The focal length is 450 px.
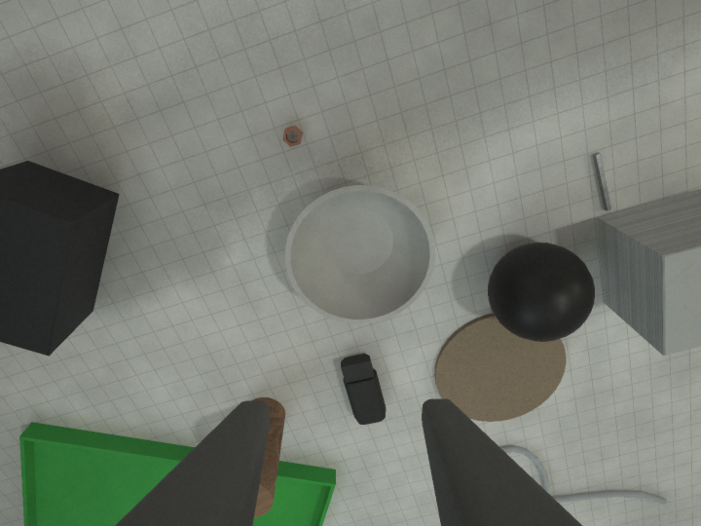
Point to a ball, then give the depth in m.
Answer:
(541, 291), 0.235 m

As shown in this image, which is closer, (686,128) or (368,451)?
(686,128)

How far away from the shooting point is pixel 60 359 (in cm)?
30.3

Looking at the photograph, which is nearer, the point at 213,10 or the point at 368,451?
the point at 213,10

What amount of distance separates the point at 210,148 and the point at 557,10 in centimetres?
19.4

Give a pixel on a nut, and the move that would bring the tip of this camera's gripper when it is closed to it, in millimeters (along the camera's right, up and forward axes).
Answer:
[291,142], offset (-31, 100, 142)

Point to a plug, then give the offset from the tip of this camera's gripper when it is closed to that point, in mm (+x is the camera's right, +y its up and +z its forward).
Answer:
(363, 389), offset (10, -50, 198)

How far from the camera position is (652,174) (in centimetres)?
26.5

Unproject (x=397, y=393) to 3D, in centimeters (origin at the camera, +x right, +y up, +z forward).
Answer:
(3.4, -9.3, 32.3)

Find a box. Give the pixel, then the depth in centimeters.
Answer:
(50, 253), 21.9 centimeters

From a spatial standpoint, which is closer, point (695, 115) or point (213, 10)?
point (213, 10)

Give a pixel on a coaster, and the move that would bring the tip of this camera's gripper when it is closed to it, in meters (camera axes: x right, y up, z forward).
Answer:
[497, 370], offset (0.102, -0.040, 0.208)

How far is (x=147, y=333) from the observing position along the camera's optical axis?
297mm

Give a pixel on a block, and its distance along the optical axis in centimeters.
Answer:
(655, 270), 22.8 centimeters

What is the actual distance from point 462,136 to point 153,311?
0.714 feet

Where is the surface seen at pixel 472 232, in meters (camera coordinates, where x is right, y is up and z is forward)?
(0.074, 0.019, 0.276)

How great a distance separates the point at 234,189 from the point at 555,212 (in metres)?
0.191

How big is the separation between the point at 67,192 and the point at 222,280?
3.74 inches

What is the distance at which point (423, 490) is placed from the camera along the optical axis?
0.363 meters

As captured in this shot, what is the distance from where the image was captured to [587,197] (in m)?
0.269

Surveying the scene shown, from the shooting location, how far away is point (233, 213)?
10.49 inches

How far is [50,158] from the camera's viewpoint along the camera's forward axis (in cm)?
25.0

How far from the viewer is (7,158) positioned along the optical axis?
0.819ft
